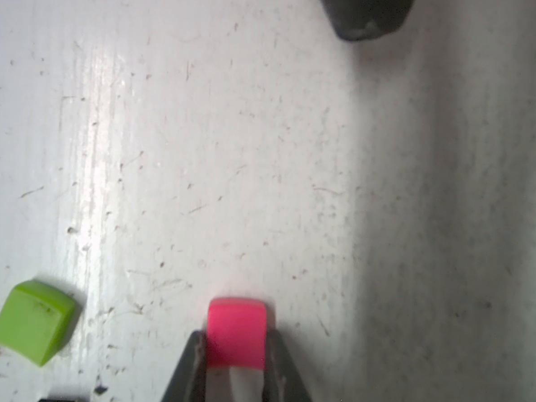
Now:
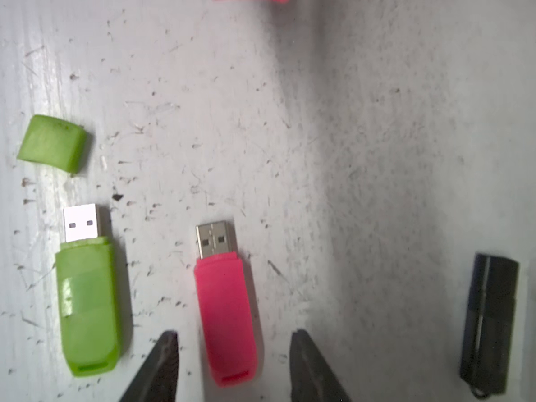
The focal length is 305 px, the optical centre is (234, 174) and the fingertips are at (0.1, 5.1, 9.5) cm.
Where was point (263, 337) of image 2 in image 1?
out of view
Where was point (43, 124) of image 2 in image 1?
[23, 302]
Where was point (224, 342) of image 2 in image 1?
out of view
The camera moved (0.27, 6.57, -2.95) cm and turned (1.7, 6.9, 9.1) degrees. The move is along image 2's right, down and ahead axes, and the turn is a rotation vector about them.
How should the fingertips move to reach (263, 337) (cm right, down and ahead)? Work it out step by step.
In image 1: out of view, so can't triangulate
Depth ≈ 12.1 cm
Right of the camera ≈ 1.2 cm
Down from the camera ≈ 6.1 cm
Offset = (right, down, depth) - fingertips = (1.2, 6.1, 12.1) - (0.1, 5.1, 9.5) = (1.1, 1.0, 2.6) cm
Between the fingers? no
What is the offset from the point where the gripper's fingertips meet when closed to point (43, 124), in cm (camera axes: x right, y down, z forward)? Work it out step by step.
In image 1: (23, 302)
Lens distortion: small
Corrected for the turn = (23, 302) rotated by (-1.7, -6.9, -9.1) degrees = (-13, 364)
Parallax in y = 364 - 124 = 240 px
Pixels from centre = 364 - 174 = 190 px
Depth = (focal length * move down - pixels from centre * move ahead) / parallax = (305 * 6.57 - 190 * (-2.95)) / 240 = (2003.85 - (-560.5)) / 240 = 2564.35 / 240 = 10.7 cm
Right of the camera ≈ -6.7 cm
Down from the camera ≈ -1.6 cm
Offset = (right, down, depth) - fingertips = (-6.7, -1.6, 10.7) - (0.1, 5.1, 9.5) = (-6.8, -6.7, 1.2) cm
Between the fingers? no
